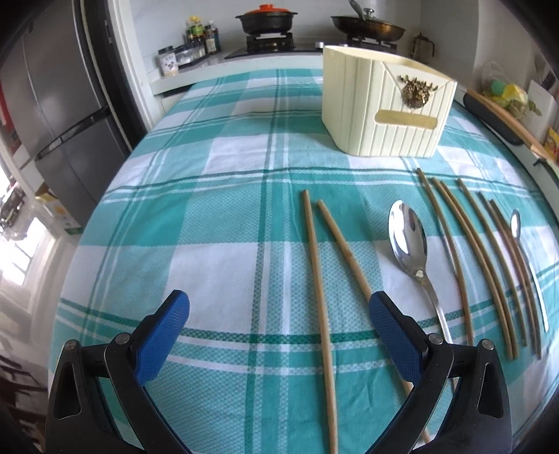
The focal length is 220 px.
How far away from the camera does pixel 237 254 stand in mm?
176

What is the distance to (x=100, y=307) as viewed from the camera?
14.8cm

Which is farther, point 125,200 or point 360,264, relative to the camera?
point 125,200

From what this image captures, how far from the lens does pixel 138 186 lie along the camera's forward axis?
248 mm

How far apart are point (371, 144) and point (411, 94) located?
8.3 centimetres

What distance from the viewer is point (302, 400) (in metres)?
0.107

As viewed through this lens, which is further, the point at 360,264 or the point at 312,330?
the point at 360,264

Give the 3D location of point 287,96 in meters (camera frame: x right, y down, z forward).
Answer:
(0.020, -0.278, 0.383)

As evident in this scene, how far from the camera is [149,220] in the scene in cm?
20.8

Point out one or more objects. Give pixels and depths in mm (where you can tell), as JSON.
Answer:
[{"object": "fridge", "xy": [59, 105]}, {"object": "teal plaid tablecloth", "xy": [224, 217], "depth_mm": 201}, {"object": "large spoon", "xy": [409, 238], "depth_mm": 153}, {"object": "cream holder box", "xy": [384, 101], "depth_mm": 181}]

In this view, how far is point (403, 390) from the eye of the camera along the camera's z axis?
99mm

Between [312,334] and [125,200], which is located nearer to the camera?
[312,334]

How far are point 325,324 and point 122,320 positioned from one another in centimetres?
17.0

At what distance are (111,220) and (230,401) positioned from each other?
24.5 cm

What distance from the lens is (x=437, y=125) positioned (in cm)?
19.7

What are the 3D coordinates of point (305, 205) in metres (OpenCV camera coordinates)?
(0.026, -0.024, 0.199)

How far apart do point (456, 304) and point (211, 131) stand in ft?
1.276

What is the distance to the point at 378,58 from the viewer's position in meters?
0.207
